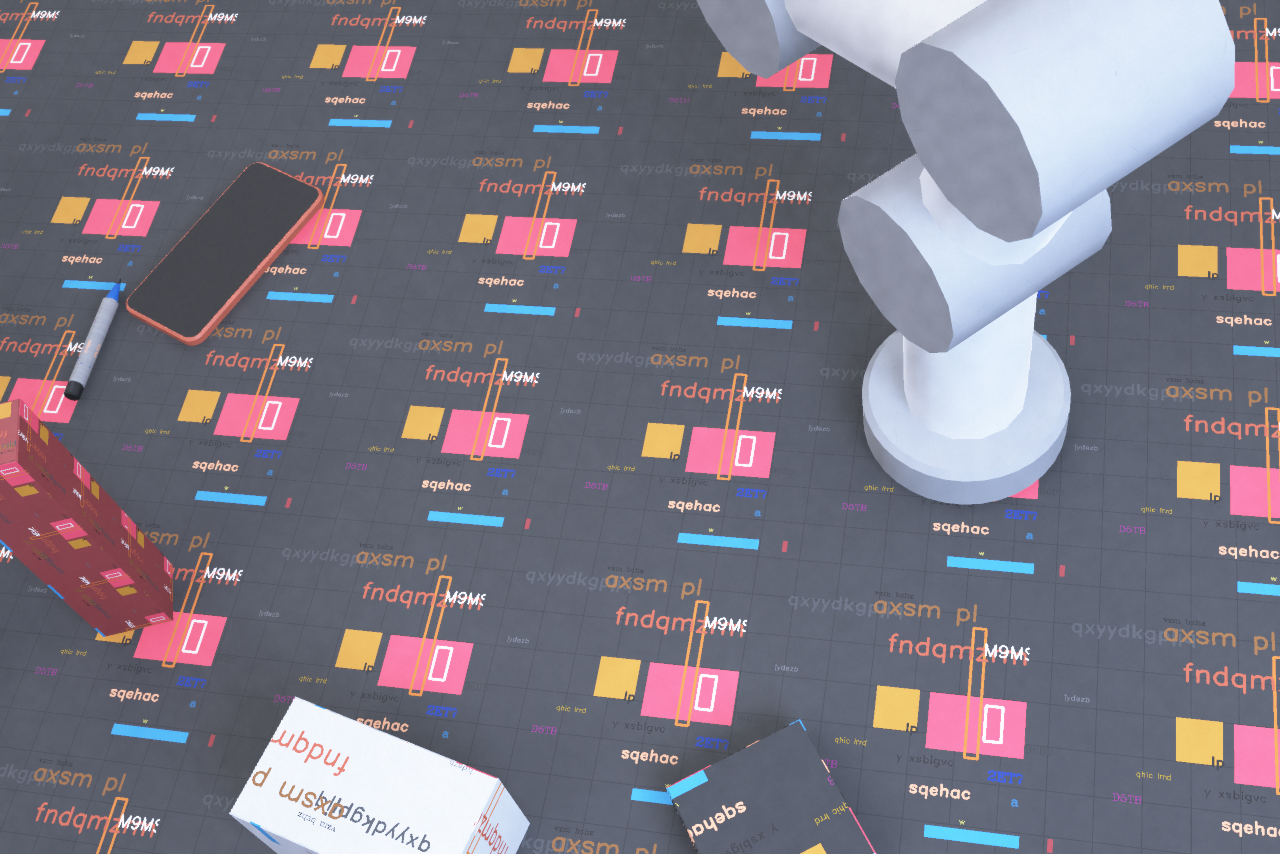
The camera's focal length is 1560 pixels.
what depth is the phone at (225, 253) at 42.2 in
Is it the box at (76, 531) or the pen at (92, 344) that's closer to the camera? the box
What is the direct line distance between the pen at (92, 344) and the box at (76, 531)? 9.7 in
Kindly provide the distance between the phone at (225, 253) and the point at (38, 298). 5.5 in
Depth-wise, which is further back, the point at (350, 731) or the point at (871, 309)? the point at (871, 309)
